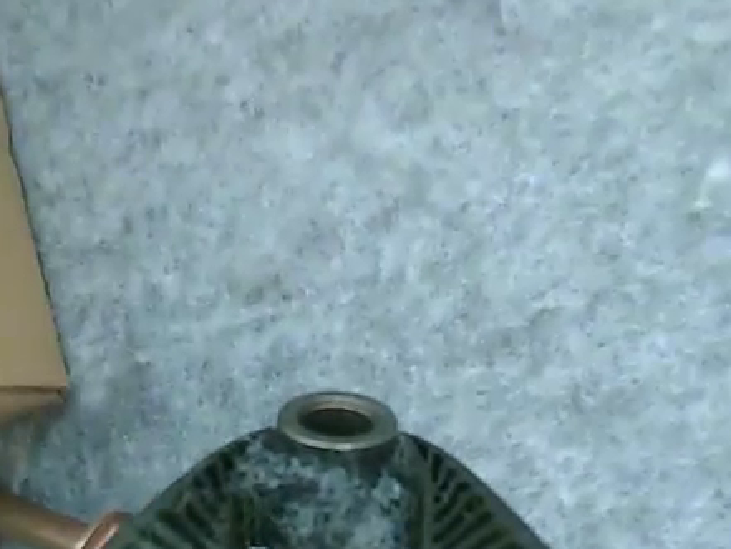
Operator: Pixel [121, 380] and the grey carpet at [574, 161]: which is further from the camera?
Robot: pixel [121, 380]
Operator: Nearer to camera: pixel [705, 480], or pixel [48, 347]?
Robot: pixel [705, 480]
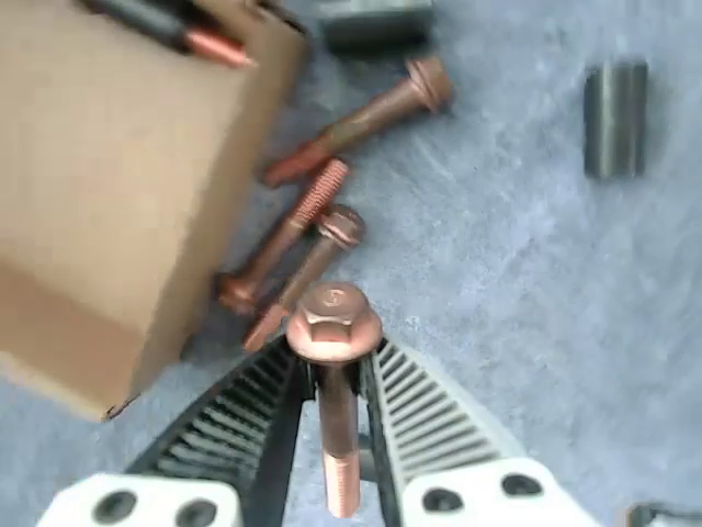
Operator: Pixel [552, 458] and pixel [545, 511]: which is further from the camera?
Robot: pixel [552, 458]
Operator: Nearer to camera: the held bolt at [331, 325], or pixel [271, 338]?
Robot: held bolt at [331, 325]
